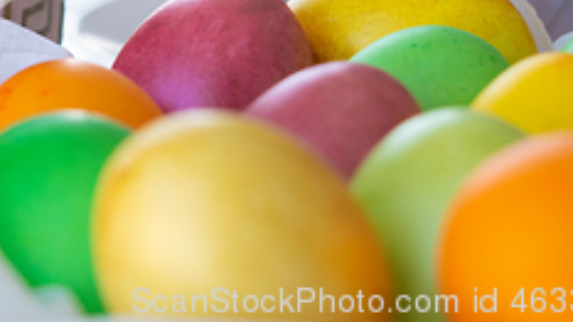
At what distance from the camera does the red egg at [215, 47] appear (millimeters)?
About 376mm from the camera.
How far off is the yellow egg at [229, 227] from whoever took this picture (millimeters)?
Its depth is about 293mm.
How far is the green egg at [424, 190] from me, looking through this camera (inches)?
The camera is 12.2in from the green egg at [424, 190].
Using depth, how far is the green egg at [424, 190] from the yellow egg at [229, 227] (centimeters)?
It comes to 3.6cm.
